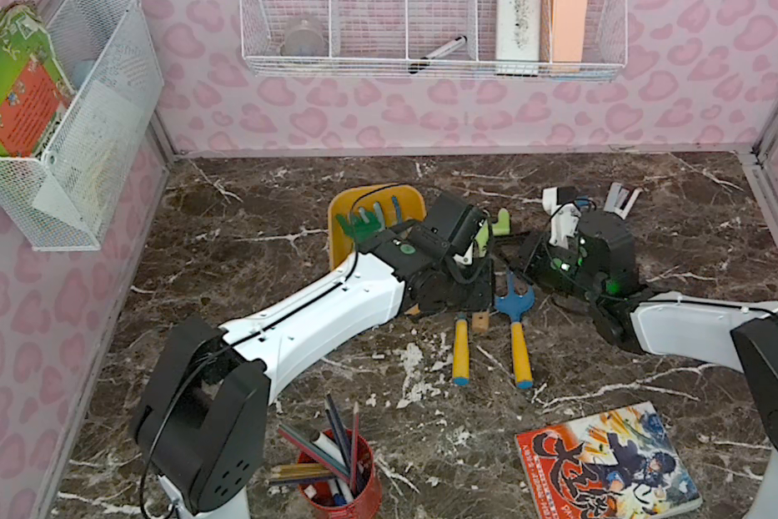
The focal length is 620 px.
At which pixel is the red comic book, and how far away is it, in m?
(602, 472), 0.828 m
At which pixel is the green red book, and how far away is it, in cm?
(5, 97), 72.7 cm
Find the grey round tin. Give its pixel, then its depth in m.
(301, 41), 0.987 m
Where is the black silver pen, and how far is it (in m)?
(416, 67), 0.926 m
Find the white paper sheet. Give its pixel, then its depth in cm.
(97, 143), 86.7 cm
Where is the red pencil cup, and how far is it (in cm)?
(337, 476), 79.3 cm
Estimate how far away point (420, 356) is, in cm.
95.7
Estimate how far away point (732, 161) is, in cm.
122.8
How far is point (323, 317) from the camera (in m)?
0.54
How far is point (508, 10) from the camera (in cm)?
93.9
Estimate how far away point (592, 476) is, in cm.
82.8
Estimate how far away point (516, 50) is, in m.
0.94
